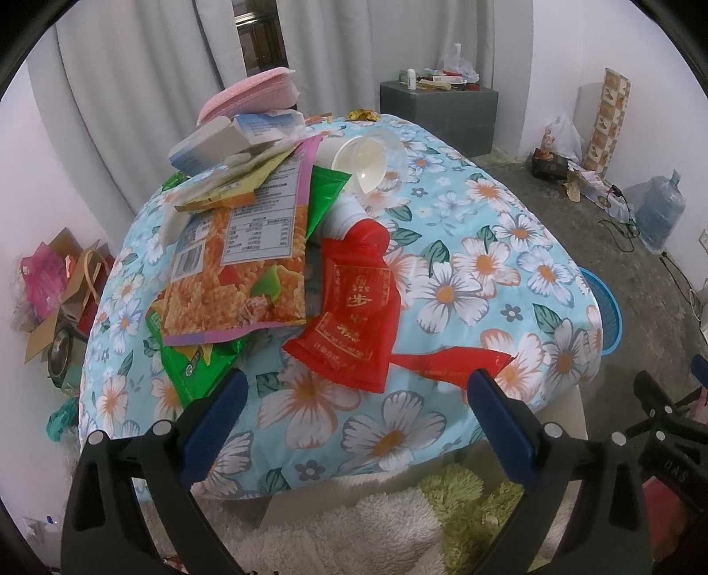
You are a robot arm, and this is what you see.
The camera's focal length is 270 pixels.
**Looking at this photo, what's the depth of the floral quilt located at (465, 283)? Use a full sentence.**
Measured from the camera, the floral quilt located at (465, 283) is 203 mm away.

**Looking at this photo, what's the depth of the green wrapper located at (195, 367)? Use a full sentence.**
Measured from the camera, the green wrapper located at (195, 367) is 187 mm away.

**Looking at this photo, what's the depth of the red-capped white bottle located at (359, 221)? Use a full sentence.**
Measured from the camera, the red-capped white bottle located at (359, 221) is 213 mm away.

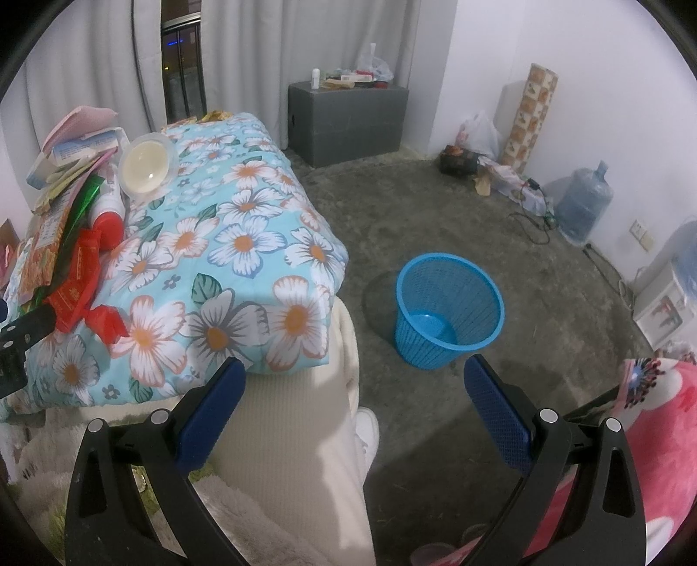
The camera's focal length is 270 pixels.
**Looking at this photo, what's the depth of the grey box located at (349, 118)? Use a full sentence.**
Measured from the camera, the grey box located at (349, 118) is 1079 mm away.

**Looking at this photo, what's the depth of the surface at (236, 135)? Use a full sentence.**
Measured from the camera, the surface at (236, 135) is 355 mm away.

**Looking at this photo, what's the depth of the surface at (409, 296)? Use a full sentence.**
Measured from the camera, the surface at (409, 296) is 656 mm away.

